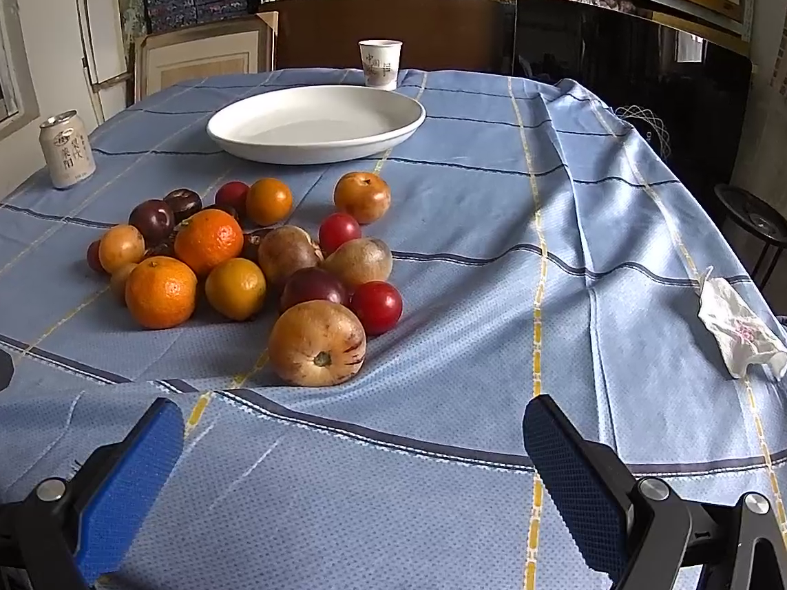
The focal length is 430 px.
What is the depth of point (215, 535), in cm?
13.3
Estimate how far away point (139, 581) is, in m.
0.112
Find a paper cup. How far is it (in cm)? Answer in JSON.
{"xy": [381, 64], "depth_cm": 64.0}
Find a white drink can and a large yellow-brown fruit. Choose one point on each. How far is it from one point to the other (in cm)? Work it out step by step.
White drink can: at (67, 150), depth: about 41.9 cm
Large yellow-brown fruit: at (319, 343), depth: about 19.3 cm
Offset across the image: about 39.0 cm
Depth offset = 41.9 - 19.3 = 22.6 cm
Distance = sqrt(offset across the image^2 + depth offset^2) = sqrt(39.0^2 + 22.6^2) = 45.1 cm
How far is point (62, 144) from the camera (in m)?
0.411
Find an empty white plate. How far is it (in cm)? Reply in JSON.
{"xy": [317, 122], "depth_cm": 53.4}
